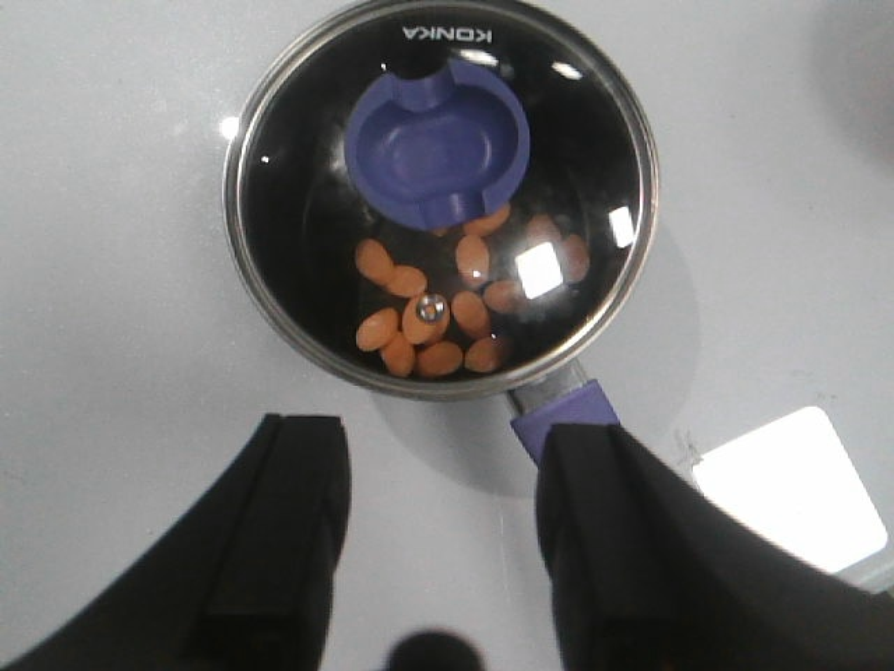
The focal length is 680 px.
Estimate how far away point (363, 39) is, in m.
0.29
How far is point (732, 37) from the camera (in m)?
0.38
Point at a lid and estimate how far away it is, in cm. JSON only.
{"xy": [442, 168], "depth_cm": 22.8}
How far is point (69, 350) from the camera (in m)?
0.36
